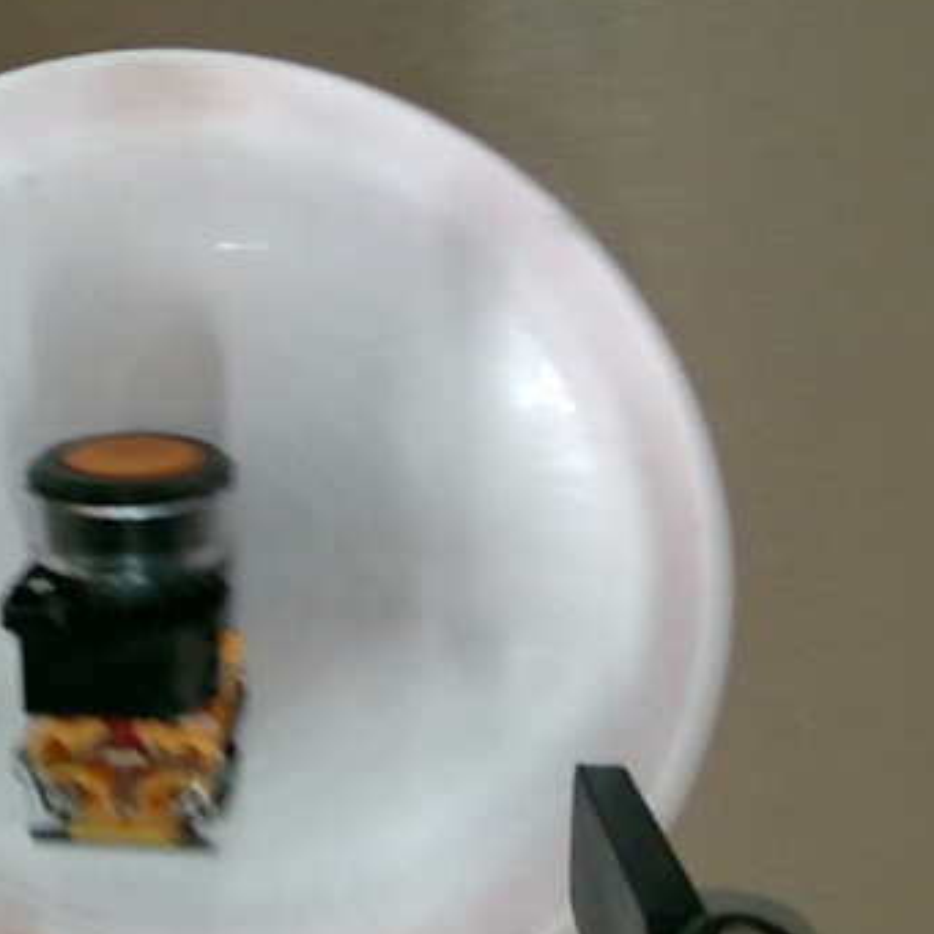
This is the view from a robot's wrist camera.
For the fingers to line up with the white round plate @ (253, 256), the hand should shift 0.4 centimeters left.
The camera is separated from the white round plate by 18.7 centimeters.
In the gripper's frame, the white round plate's up/down displacement from the approach line is 8.3 centimeters up.
